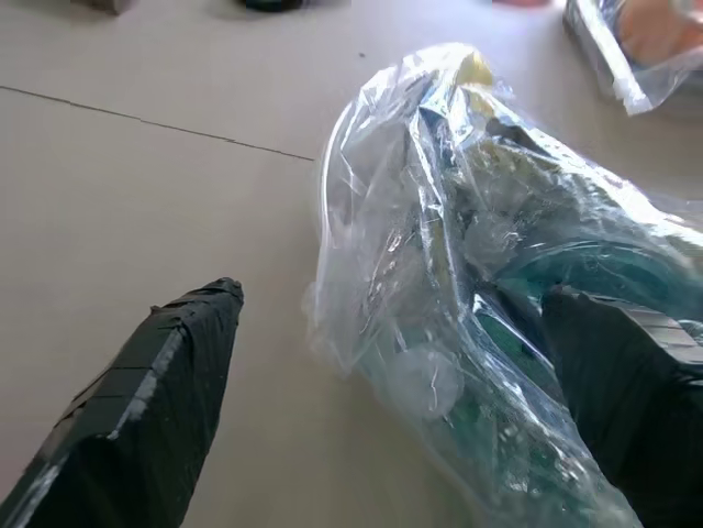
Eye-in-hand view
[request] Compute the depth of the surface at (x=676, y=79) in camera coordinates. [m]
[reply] Roughly 0.249 m.
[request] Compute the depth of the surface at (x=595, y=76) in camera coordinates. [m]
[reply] Roughly 0.289 m.
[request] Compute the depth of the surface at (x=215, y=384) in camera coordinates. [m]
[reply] Roughly 0.082 m.
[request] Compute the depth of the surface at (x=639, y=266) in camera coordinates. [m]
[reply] Roughly 0.120 m.
